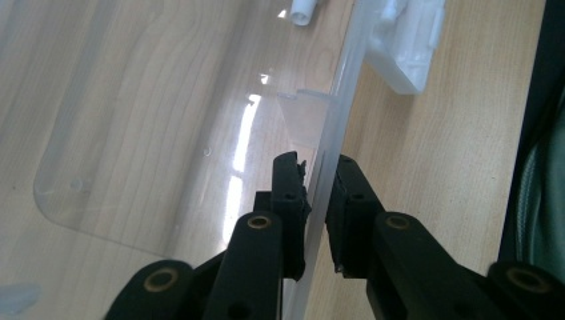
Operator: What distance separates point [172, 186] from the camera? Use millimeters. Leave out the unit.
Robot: 191
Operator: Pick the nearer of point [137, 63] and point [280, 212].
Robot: point [280, 212]
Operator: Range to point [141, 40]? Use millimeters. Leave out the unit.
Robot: 204
